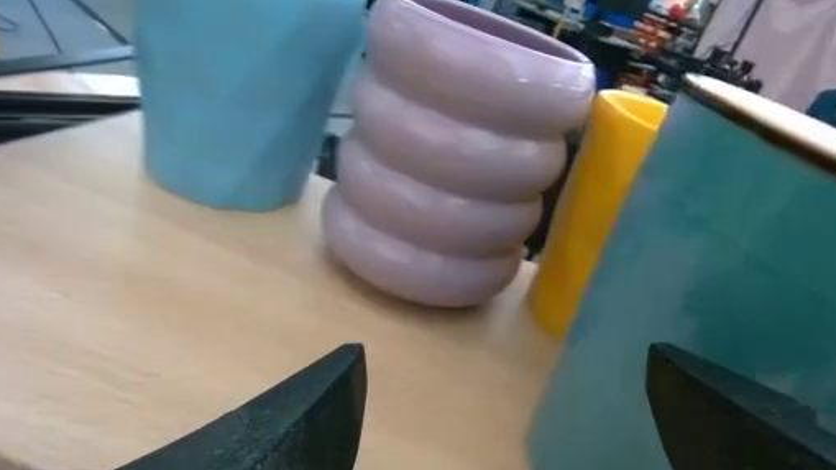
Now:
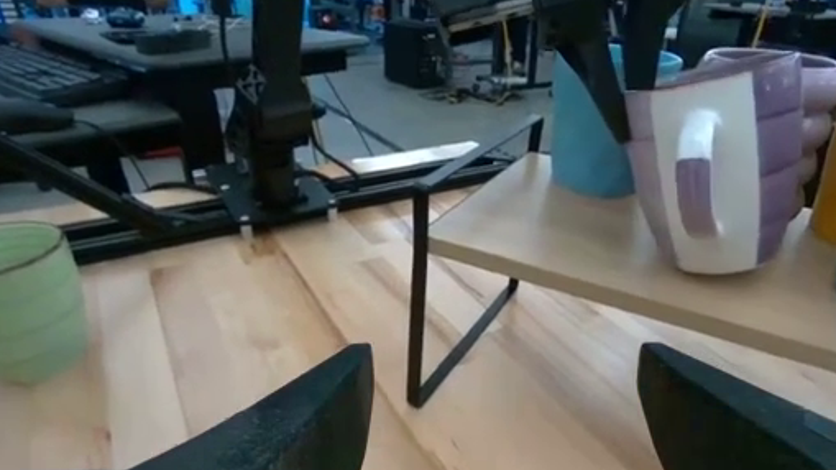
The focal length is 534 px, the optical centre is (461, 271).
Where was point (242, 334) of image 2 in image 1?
out of view
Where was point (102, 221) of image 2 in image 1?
out of view
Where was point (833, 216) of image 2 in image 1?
[554, 295]
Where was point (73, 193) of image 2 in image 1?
out of view
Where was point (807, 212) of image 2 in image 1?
[528, 271]
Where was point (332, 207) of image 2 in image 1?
out of view
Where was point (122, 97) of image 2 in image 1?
out of view
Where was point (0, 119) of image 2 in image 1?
out of view
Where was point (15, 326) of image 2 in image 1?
out of view
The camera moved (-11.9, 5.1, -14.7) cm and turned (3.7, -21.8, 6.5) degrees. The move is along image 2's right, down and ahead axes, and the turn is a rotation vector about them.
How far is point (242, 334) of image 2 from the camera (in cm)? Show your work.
Match in image 1: out of view, so can't triangulate
Depth ≈ 47.5 cm
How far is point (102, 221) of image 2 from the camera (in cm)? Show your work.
Match in image 1: out of view, so can't triangulate
Depth ≈ 60.9 cm
